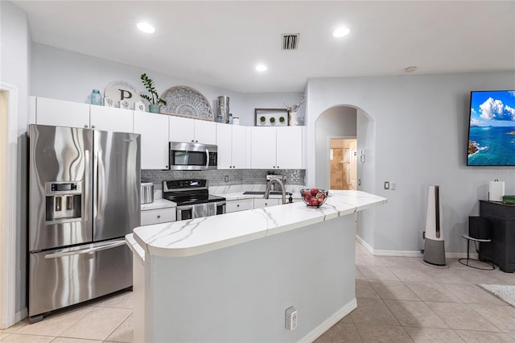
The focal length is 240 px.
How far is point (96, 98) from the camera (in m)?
2.943
